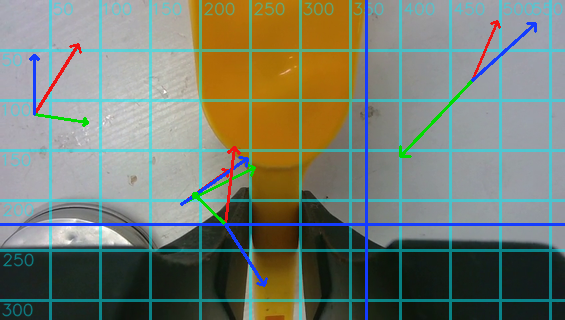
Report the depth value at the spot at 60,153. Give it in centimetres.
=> roughly 14.8 centimetres
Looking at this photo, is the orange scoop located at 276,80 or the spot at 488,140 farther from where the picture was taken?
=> the spot at 488,140
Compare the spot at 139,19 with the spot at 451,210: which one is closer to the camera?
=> the spot at 139,19
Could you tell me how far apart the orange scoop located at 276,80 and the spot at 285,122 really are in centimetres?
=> roughly 1.5 centimetres
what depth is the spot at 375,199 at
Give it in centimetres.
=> roughly 16.9 centimetres
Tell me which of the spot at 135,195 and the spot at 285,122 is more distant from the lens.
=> the spot at 135,195
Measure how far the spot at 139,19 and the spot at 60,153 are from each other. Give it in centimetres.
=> roughly 8.0 centimetres
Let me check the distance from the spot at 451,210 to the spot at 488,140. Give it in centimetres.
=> roughly 4.6 centimetres
